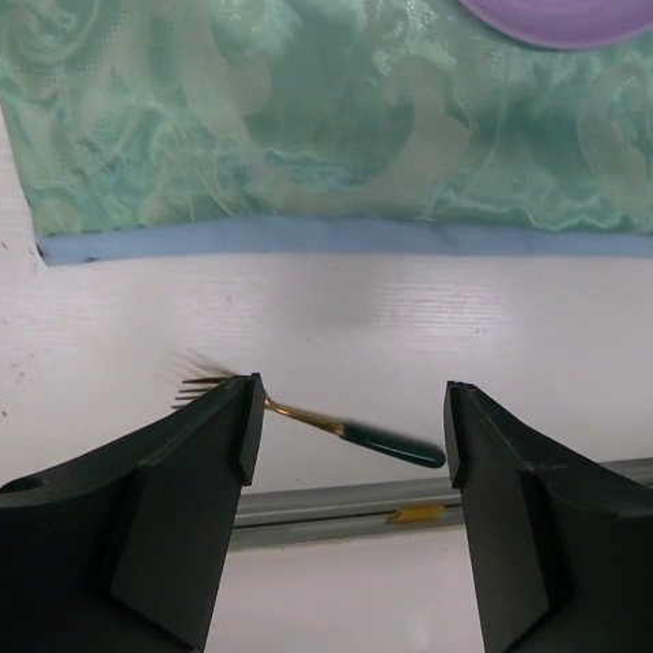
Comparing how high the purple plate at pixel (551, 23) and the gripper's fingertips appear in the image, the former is higher.
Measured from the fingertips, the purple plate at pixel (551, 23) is 22 cm away.
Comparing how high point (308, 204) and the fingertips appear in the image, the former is higher.
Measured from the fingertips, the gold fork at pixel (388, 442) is 22 cm away.
